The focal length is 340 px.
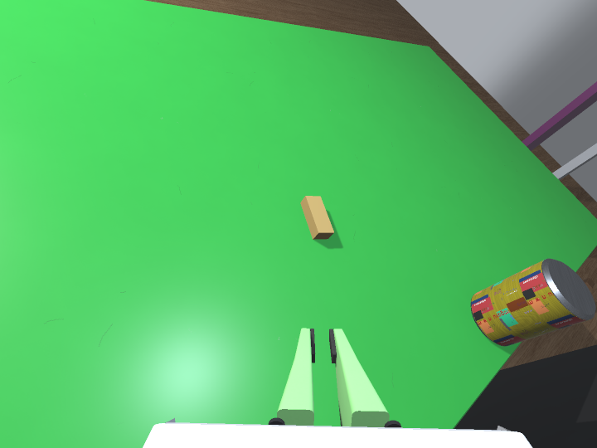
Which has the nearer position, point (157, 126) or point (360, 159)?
point (157, 126)

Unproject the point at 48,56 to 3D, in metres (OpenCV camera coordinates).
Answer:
(-0.285, -0.192, 0.383)

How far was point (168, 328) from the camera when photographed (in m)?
0.278

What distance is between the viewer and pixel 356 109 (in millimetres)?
623

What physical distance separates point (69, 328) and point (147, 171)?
0.557ft

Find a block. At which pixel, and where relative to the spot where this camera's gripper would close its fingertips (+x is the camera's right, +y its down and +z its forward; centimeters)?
(317, 217), offset (1.1, -6.3, 23.1)

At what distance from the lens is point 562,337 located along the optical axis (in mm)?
2037

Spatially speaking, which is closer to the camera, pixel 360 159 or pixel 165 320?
pixel 165 320

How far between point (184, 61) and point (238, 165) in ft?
0.646

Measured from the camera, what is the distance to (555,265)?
38.5 centimetres

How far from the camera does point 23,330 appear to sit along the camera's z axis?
23.7 cm

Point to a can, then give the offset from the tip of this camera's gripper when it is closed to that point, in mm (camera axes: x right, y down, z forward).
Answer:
(532, 304), offset (251, 35, 207)

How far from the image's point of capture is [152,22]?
503mm

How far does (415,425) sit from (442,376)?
6.9cm

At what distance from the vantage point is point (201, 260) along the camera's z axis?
1.061 ft

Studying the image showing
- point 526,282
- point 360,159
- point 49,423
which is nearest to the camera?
point 49,423

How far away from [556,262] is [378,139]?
0.324 meters

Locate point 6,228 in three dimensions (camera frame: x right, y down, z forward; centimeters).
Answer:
(-23.3, 0.4, 26.8)

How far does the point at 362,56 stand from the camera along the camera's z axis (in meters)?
0.775
